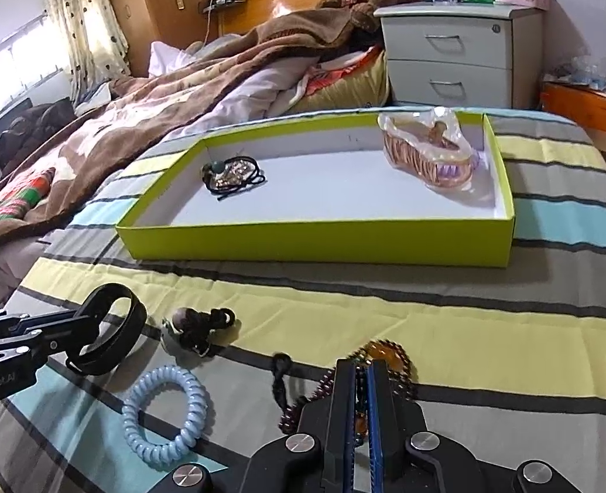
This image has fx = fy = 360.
Camera distance of the surface at (485,478)? -> Approx. 5.7 cm.
From where this photo was taken, how far away is the surface at (194,352)? -> Approx. 18.6 cm.
Depth reading at the surface at (120,492)? -> Approx. 13.0 cm.
Estimate the distance between the camera and the surface at (342,4). -> Approx. 106.4 cm.
I want to know how far the surface at (194,352) is from the surface at (144,420). -> Approx. 4.7 cm.
Which sits in front relative to the camera, the surface at (144,420) or the surface at (291,9)? -> The surface at (144,420).
